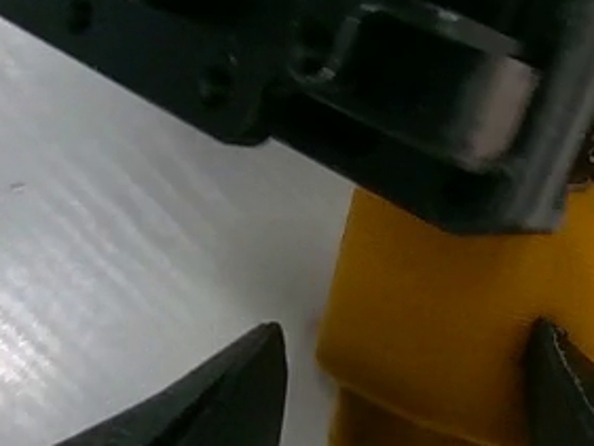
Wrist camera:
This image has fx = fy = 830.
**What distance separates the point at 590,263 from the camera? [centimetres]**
14.7 cm

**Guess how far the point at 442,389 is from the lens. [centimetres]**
14.0 cm

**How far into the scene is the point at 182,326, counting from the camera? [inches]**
6.6 in

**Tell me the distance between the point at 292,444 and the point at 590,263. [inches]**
2.7 in

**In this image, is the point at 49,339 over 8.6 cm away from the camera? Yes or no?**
Yes

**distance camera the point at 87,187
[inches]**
6.6 in

